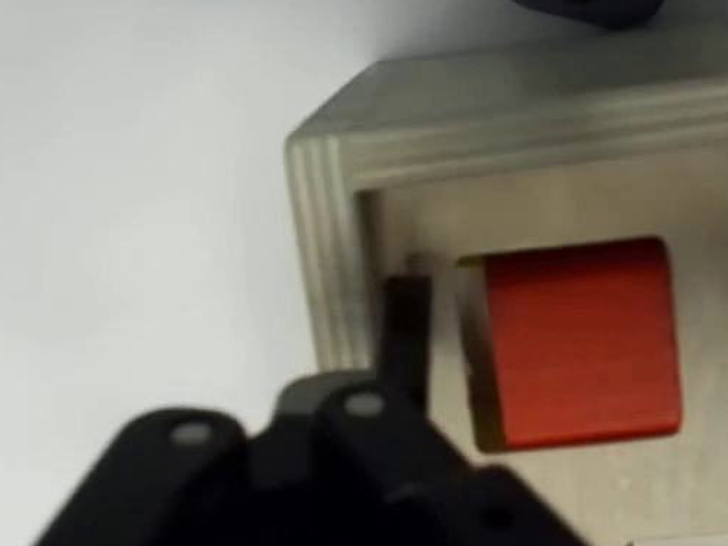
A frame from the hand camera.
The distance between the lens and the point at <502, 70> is 22 cm.
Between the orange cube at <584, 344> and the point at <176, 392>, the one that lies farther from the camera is the point at <176, 392>.
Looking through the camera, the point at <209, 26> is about 29 cm away.
